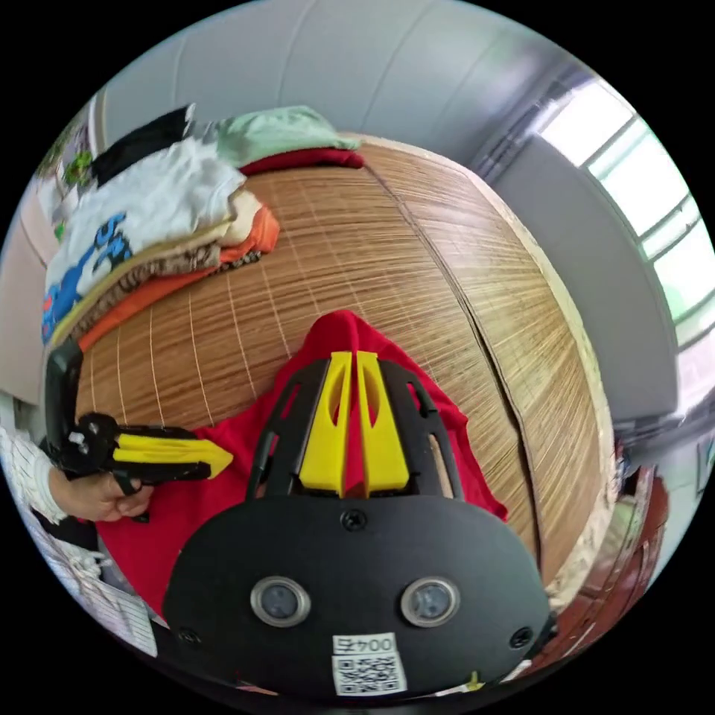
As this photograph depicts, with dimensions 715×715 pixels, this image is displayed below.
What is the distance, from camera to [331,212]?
331mm

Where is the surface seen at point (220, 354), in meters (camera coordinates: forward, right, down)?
(0.220, -0.170, -0.013)

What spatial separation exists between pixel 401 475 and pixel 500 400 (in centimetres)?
34.5

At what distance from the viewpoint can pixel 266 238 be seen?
0.854 ft

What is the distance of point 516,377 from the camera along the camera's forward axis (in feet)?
1.129

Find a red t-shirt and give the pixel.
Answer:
(178, 507)

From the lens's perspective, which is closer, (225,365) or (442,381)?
(225,365)

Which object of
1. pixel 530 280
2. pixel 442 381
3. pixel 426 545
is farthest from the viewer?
pixel 530 280

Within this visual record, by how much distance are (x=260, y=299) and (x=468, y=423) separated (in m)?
0.347

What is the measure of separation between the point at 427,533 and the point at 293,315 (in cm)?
26.5

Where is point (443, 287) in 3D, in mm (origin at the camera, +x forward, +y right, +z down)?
(347, 151, -140)

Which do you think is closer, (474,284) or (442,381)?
(442,381)

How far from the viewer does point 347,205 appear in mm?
349

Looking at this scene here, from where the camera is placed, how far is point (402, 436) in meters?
0.073

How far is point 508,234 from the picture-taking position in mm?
566

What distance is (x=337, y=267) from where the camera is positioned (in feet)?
0.979

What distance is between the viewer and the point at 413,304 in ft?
1.038

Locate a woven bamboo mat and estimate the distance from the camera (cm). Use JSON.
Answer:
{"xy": [357, 244], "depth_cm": 32.3}

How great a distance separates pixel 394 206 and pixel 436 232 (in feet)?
0.364
